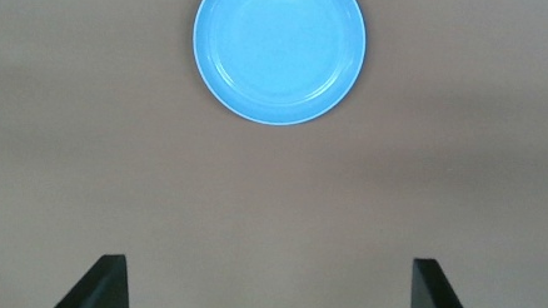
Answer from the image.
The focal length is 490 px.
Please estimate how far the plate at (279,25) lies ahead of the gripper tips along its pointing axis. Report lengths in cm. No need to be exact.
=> ~42 centimetres.
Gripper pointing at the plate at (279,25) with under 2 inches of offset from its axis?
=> Nope.
